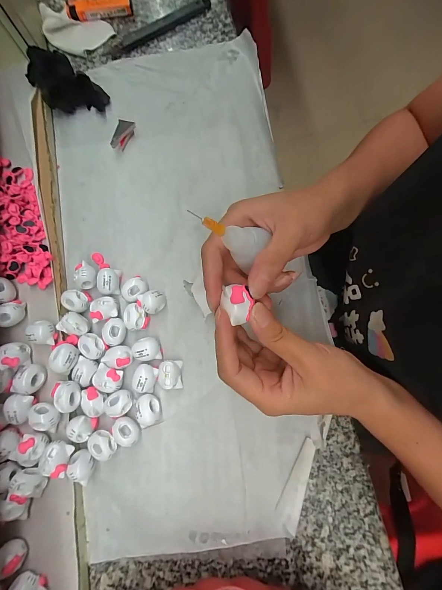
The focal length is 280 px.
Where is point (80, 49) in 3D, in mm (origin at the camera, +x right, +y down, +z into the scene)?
(-172, -301, 349)

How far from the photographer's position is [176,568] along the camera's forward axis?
236mm

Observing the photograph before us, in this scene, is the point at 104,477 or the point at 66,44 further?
the point at 66,44

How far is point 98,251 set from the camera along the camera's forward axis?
0.959 ft

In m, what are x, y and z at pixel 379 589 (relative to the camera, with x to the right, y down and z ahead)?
(0.127, 0.235, 0.227)

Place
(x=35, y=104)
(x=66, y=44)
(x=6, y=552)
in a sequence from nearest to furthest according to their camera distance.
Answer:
(x=6, y=552) < (x=35, y=104) < (x=66, y=44)

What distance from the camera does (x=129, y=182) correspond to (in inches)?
12.03

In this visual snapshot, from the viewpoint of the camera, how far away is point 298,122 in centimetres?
141.6

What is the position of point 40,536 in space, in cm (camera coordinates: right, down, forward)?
(-14.6, 19.5, 23.0)

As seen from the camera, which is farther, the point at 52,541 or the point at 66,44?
the point at 66,44

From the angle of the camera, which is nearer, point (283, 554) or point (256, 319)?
point (256, 319)

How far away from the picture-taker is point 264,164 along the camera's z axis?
305 millimetres

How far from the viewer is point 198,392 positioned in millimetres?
258

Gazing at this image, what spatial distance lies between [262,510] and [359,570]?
0.296 ft

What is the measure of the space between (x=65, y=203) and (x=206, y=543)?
0.345 m

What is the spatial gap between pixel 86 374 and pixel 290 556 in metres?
0.228

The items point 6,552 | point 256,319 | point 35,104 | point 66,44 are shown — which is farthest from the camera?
point 66,44

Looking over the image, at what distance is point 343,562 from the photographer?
0.232 metres

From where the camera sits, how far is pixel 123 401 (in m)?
0.247

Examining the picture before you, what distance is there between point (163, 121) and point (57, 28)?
7.25 inches

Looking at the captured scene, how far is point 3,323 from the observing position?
0.836 ft

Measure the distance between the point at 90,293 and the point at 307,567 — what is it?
1.004 feet

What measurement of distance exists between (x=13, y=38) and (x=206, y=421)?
17.22 inches
